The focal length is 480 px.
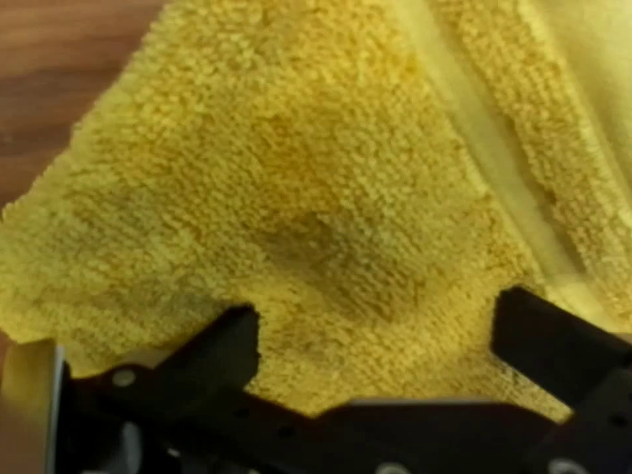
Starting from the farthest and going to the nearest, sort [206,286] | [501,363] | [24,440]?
[501,363] > [206,286] > [24,440]

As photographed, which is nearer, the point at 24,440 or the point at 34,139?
the point at 24,440

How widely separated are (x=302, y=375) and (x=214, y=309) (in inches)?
1.42

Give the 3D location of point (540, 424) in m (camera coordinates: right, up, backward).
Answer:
(0.042, -0.035, -0.094)

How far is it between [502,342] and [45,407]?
0.131m

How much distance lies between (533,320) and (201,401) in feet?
0.312

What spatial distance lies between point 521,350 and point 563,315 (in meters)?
0.018

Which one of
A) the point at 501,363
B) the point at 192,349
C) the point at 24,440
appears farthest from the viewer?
the point at 501,363

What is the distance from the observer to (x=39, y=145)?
142 millimetres

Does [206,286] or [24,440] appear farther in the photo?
[206,286]

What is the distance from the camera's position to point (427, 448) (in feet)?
0.280

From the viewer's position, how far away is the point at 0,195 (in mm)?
144

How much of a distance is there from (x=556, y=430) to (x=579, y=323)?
0.187 ft

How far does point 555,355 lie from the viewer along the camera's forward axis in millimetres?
132

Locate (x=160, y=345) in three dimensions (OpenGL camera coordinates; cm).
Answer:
(-4.3, -3.0, -13.0)

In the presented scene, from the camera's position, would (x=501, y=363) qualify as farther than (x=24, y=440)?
Yes

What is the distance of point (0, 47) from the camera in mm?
134

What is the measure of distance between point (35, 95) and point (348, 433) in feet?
0.424

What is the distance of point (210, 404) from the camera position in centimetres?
9.4

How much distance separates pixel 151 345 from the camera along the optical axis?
12.9cm

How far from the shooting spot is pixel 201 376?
105mm

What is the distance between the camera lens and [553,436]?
0.079 metres

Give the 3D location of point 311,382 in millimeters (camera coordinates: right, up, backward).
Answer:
(-2, -45, -148)
